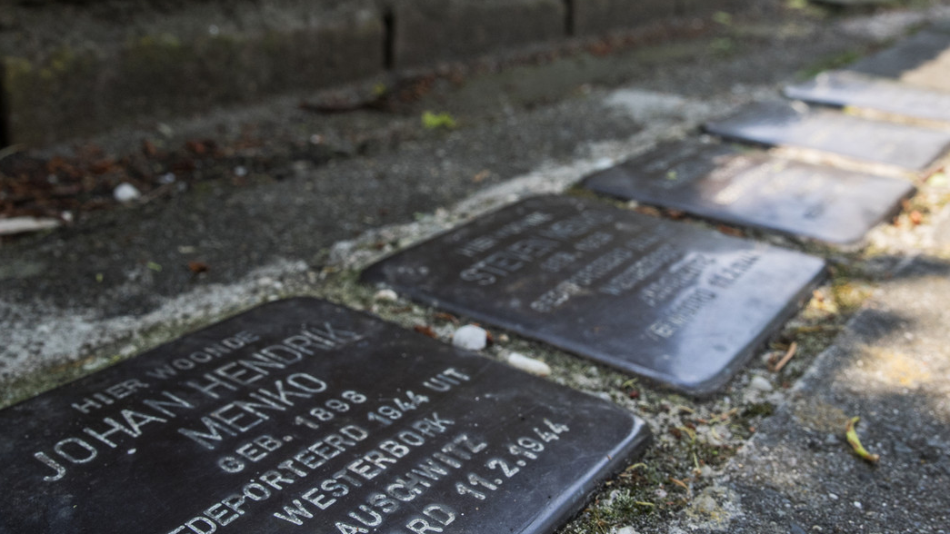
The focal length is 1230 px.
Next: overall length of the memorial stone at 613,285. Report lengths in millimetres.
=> 110
